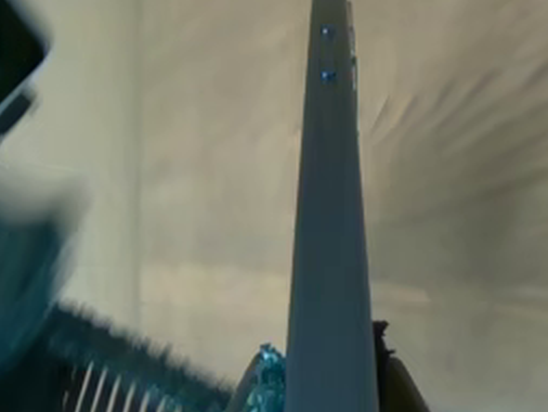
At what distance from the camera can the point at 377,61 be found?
1.555 ft

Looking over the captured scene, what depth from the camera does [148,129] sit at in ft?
2.918

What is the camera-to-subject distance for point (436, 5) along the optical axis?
42.1 cm

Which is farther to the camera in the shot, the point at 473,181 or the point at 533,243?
the point at 473,181

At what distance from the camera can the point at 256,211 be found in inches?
24.84

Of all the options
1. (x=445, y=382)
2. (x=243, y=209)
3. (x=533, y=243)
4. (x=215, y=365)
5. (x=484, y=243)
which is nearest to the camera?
(x=533, y=243)

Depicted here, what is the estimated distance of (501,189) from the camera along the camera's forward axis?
0.376m

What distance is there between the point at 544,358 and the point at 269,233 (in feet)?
0.979

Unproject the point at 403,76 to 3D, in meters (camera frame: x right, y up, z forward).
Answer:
(0.086, 0.085, 0.450)

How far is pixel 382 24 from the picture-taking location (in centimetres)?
46.9

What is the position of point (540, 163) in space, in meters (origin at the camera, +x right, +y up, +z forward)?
(0.139, 0.022, 0.352)

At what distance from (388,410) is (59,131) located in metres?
0.863

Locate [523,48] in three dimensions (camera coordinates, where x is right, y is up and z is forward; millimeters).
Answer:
(134, 84, 360)

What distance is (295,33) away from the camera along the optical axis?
57.4 centimetres

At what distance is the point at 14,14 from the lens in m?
0.186

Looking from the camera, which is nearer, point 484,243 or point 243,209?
point 484,243

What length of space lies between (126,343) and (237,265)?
0.477 metres

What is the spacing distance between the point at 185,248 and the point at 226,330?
13.1cm

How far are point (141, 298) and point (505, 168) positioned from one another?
0.612m

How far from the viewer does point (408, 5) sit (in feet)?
1.460

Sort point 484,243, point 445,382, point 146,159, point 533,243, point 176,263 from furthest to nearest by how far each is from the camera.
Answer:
point 146,159 → point 176,263 → point 445,382 → point 484,243 → point 533,243

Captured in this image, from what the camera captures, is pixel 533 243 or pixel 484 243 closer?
pixel 533 243

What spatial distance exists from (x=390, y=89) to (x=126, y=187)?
54.0cm
